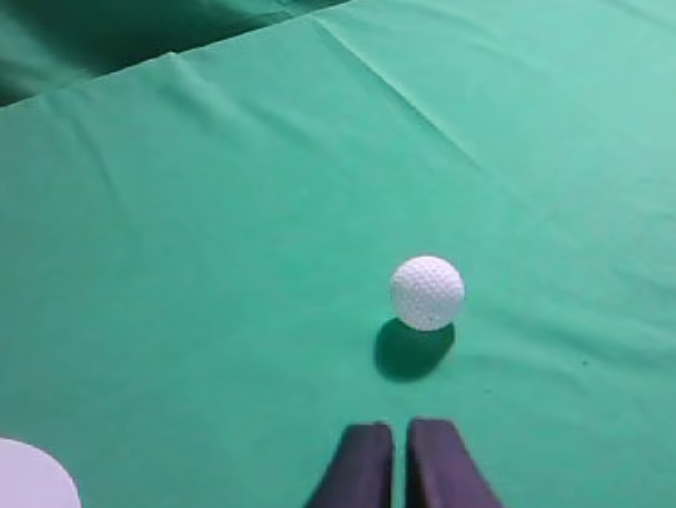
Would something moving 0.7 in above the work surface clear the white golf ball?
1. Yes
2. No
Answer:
2
